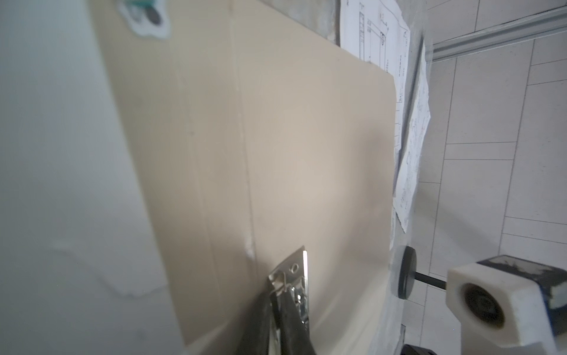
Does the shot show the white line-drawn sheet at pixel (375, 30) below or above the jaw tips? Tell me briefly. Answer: The white line-drawn sheet at pixel (375, 30) appears above the jaw tips in the shot.
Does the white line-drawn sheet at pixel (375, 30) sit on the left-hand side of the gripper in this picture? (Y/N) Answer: N
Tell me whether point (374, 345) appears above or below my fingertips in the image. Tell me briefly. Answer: In the image, point (374, 345) is below the fingertips.
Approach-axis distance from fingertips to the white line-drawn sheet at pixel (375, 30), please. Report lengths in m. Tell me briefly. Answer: Estimated 0.147 m.
